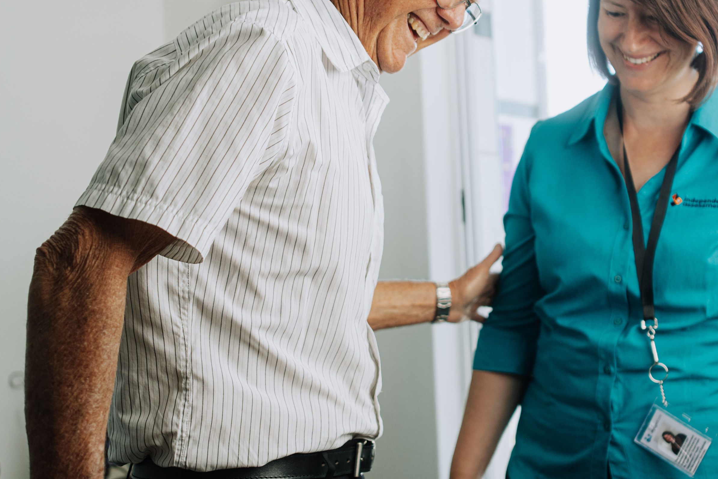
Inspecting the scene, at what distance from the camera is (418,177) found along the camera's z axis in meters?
1.97

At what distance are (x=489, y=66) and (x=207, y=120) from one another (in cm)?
150

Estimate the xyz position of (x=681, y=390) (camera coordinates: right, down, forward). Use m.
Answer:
(0.49, 0.23, 1.18)

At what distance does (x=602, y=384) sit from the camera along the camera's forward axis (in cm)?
122

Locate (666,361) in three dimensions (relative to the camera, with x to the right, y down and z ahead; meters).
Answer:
(0.47, 0.19, 1.18)

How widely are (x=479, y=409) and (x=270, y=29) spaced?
2.98 ft

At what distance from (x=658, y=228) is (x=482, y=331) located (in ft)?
1.36

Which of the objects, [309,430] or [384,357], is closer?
[309,430]

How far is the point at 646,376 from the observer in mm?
1196

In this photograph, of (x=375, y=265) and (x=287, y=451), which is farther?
(x=375, y=265)

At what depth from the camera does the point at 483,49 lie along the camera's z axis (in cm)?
203

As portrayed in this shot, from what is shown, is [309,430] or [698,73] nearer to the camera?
[309,430]

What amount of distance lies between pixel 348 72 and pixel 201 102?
35 centimetres

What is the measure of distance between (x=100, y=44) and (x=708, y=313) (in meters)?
1.89

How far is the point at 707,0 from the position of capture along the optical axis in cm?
117

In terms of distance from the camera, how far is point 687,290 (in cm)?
117

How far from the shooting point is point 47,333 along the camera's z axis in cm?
66

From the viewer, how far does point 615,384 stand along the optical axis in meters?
1.21

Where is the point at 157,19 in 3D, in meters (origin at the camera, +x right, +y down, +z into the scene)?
(-0.68, -0.74, 2.50)

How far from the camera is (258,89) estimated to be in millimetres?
722

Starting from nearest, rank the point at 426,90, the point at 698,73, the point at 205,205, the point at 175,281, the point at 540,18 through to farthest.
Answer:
the point at 205,205 < the point at 175,281 < the point at 698,73 < the point at 426,90 < the point at 540,18

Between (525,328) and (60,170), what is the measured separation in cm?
147

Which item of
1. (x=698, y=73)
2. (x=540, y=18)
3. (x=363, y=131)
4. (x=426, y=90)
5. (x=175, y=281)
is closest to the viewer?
(x=175, y=281)
